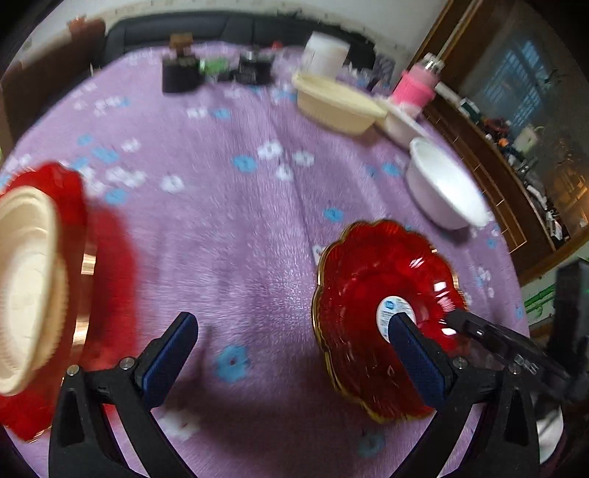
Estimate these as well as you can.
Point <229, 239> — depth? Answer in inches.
Maybe 6.2 inches.
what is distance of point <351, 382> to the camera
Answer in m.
It's roughly 0.114 metres from the lens.
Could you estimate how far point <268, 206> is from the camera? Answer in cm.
About 18.2 centimetres.
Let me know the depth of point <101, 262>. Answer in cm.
The camera is 11.7 centimetres from point <101, 262>.
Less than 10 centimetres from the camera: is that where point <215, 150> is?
No.
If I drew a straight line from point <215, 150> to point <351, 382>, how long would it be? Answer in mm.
It's about 223 millimetres.
